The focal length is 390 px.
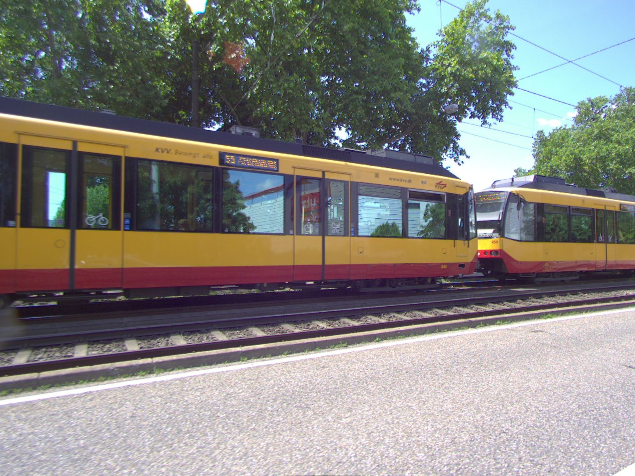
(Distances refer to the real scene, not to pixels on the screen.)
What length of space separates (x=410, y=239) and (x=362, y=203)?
1811mm

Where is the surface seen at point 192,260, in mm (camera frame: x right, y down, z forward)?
(-2487, 422, 7852)

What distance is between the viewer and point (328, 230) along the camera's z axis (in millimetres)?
9454

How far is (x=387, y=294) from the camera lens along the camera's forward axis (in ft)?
36.2

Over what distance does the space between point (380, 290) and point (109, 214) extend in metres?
6.83

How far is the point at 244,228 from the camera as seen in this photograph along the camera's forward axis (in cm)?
845

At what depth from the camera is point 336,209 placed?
374 inches

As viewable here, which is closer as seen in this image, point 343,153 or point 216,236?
point 216,236

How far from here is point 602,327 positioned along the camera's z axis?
672 centimetres

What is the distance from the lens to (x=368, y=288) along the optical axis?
12387 millimetres

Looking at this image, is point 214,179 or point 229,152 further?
point 214,179

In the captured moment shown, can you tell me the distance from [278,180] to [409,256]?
4235 mm

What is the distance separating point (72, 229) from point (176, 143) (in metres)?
2.37

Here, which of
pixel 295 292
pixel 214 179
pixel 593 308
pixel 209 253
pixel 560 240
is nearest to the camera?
pixel 209 253

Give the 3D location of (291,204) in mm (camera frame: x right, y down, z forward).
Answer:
(-773, -939, 11605)

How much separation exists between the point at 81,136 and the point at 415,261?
8.16 m

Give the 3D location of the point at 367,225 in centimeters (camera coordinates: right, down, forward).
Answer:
(130, -30, 1006)

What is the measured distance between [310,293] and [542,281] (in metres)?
9.31

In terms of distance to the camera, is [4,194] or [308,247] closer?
[4,194]

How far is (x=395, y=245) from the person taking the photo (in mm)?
10446

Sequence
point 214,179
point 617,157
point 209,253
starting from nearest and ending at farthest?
point 209,253 < point 214,179 < point 617,157

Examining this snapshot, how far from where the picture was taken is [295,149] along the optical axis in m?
9.11

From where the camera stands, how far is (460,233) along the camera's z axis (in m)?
11.9
